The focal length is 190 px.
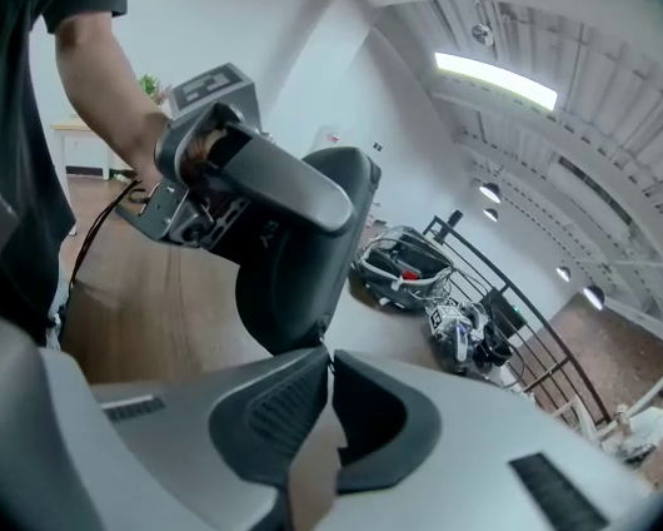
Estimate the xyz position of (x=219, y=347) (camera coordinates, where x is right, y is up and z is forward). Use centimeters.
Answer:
(-16.1, -12.1, 24.1)

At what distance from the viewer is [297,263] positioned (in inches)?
4.61

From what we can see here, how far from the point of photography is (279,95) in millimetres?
1333

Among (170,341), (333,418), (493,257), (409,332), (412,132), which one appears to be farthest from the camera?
(493,257)

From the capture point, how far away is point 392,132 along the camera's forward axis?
2529mm

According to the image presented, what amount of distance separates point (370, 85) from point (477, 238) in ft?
17.61

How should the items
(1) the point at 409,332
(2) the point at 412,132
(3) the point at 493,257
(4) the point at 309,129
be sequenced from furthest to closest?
(3) the point at 493,257 > (2) the point at 412,132 > (4) the point at 309,129 > (1) the point at 409,332

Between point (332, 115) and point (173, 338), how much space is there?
2631 mm

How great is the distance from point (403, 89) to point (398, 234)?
111.22 inches

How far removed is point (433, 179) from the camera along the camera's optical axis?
3.98 m

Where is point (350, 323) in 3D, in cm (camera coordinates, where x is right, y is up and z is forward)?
(4.3, -13.1, 41.6)

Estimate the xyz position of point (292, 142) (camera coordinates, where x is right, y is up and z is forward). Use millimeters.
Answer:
(-428, 1331, 1776)

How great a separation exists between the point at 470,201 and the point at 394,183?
3.56 metres

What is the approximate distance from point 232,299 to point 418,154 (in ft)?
13.42

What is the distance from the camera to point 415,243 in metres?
0.71

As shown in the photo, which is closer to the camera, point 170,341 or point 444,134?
point 170,341

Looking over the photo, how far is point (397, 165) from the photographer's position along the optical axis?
3136 mm

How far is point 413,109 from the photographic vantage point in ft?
7.67

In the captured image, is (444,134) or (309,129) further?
(444,134)

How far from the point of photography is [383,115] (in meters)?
2.24

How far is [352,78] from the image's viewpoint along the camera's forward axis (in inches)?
65.09

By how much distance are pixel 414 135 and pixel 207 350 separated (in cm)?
388.3

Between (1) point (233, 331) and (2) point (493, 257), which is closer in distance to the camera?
(1) point (233, 331)
